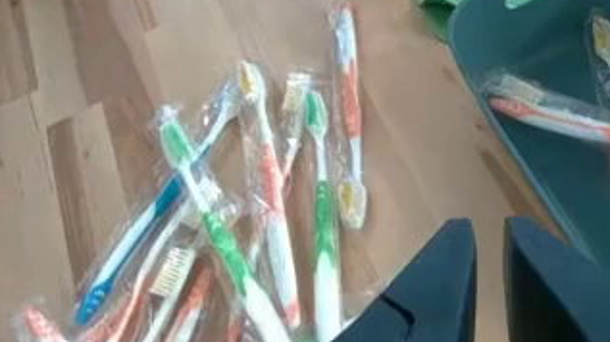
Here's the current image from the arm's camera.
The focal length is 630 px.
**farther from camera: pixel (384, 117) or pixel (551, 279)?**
Pixel (384, 117) is the farther one.

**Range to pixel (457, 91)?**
Depth: 0.409 m.

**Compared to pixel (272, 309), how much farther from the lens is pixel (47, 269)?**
0.081 m, approximately.

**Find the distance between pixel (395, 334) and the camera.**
I'd say 0.065 m.

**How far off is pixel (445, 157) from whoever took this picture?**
0.390 m or so.

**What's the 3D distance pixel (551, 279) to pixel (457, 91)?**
Roughly 0.349 m.

